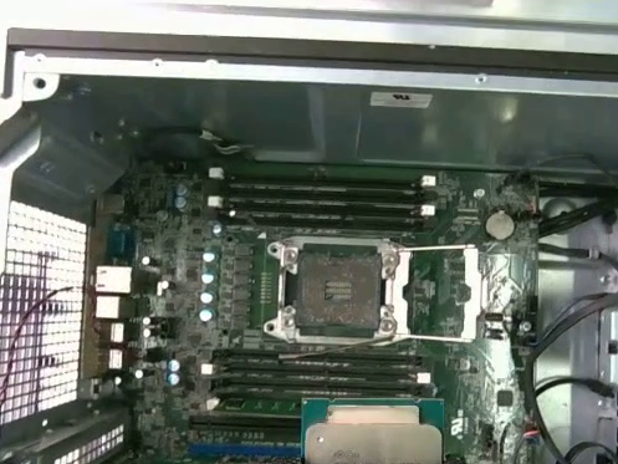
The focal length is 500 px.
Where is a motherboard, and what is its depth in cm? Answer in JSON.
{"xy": [300, 284], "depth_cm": 34.9}
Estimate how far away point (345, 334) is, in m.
0.350
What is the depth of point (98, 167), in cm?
28.0
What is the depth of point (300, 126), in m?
0.282
